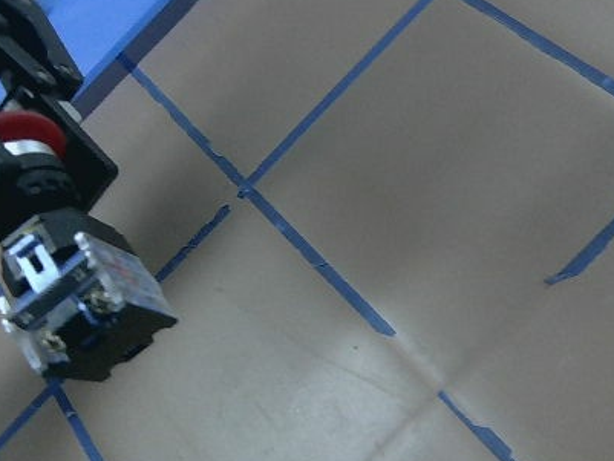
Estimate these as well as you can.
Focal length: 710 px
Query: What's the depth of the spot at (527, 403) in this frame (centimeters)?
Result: ~45.7 cm
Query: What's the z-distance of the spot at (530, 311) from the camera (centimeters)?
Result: ~47.6 cm
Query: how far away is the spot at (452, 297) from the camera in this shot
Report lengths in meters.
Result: ~0.500 m
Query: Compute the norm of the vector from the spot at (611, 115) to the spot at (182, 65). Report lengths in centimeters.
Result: ~38.8 cm
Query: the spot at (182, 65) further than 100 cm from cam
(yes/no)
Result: no
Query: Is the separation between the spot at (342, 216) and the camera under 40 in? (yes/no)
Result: yes
